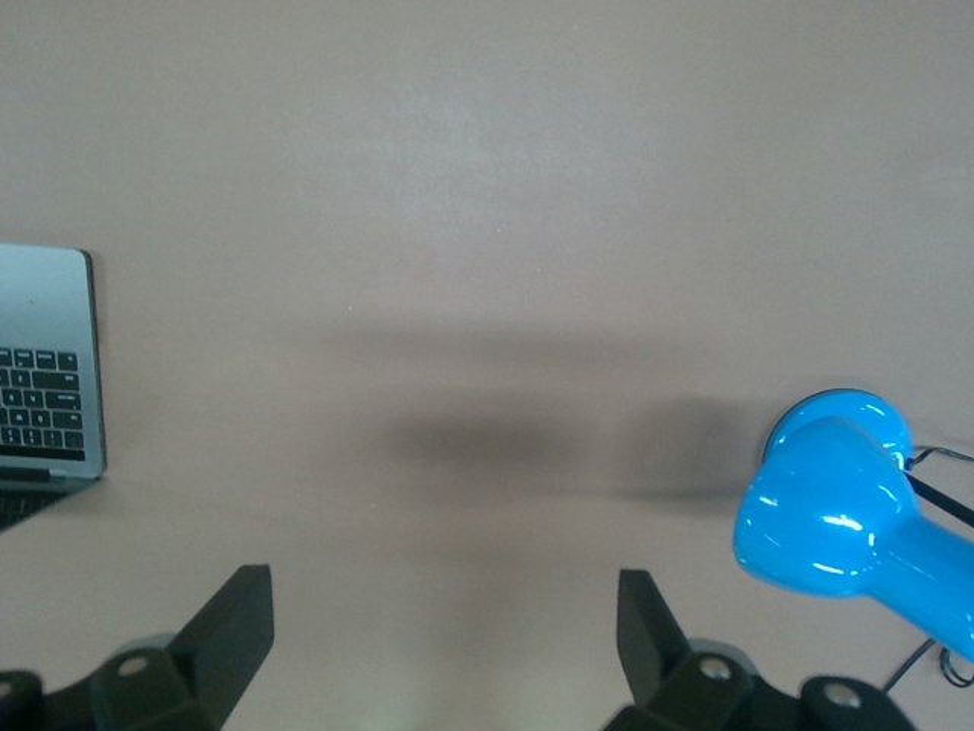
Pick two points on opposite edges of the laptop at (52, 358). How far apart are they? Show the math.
Actual size ≈ 22.7 cm
Endpoints: (52, 247), (52, 503)
Apparent size = 503 - 247 = 256 px
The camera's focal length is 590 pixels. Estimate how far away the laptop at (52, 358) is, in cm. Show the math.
Depth = focal length · actual size / apparent size = 590 · 22.7 / 256 = 52.3 cm
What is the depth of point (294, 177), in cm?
50.3
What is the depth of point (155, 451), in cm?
55.4
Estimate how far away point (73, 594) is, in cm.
58.5
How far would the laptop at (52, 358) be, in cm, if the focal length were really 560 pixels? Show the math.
Depth = focal length · actual size / apparent size = 560 · 22.7 / 256 = 49.7 cm
